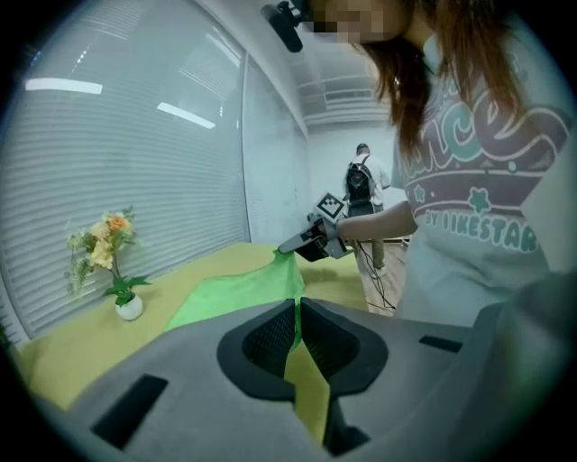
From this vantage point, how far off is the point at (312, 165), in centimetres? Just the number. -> 272.0
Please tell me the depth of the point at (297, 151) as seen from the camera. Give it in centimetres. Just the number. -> 194.2
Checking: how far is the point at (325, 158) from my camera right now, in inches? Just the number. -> 103.9
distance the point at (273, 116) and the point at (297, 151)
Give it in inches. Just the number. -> 33.6
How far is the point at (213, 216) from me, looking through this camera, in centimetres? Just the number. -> 61.4
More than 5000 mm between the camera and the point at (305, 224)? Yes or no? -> No.
